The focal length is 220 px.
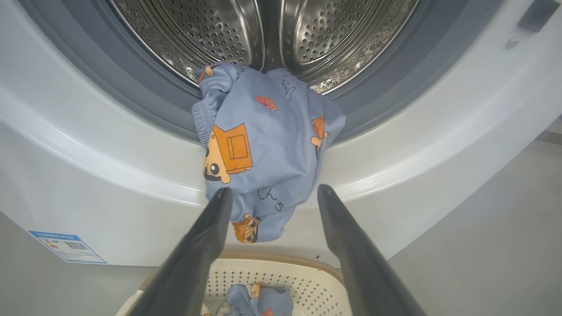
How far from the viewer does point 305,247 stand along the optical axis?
0.341 meters

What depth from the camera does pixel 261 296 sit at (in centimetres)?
31.7

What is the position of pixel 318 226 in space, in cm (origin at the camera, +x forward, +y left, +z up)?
(29.8, -5.3, -10.3)

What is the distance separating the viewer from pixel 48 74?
0.153m

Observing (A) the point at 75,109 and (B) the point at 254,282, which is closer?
(A) the point at 75,109

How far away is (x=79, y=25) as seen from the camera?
0.137m

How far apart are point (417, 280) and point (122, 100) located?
0.584m

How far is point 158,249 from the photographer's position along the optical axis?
31.3 centimetres

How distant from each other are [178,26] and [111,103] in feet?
1.127

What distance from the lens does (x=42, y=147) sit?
17.5 centimetres

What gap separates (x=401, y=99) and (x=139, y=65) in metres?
0.234

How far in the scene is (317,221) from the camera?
0.950 feet

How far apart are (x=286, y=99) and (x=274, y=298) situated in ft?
0.943

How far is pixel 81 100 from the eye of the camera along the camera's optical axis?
6.66 inches

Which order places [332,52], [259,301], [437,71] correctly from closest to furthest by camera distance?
1. [437,71]
2. [259,301]
3. [332,52]

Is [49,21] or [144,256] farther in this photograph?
[144,256]

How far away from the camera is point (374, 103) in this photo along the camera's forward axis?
0.194 metres

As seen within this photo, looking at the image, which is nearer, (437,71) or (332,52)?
(437,71)

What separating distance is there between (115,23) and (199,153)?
0.140 meters

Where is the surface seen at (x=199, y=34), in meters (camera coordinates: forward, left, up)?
(0.448, 0.168, 0.247)

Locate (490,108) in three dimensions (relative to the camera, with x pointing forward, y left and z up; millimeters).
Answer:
(193, -197, 40)

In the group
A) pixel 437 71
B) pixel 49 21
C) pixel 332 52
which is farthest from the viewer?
pixel 332 52

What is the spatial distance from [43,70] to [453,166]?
382 millimetres
